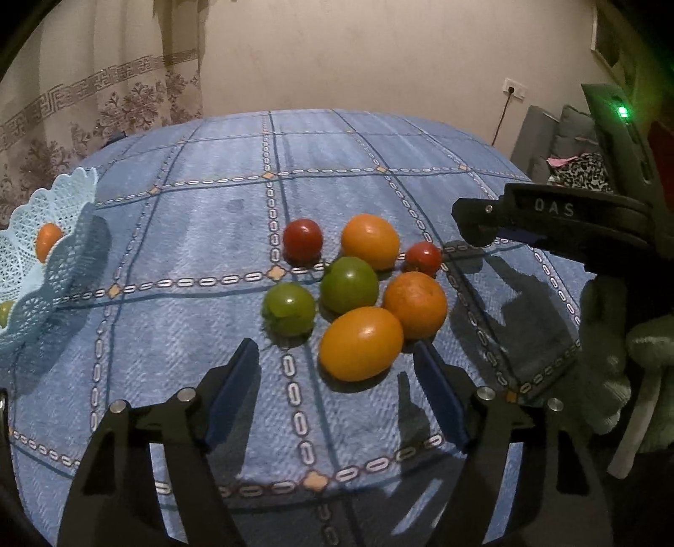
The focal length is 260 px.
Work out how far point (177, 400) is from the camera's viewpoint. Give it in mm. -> around 64 millimetres
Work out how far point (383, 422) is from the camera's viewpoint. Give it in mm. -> around 116 millimetres
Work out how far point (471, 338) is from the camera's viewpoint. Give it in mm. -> around 153 millimetres
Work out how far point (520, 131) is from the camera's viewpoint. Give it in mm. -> around 1063 millimetres
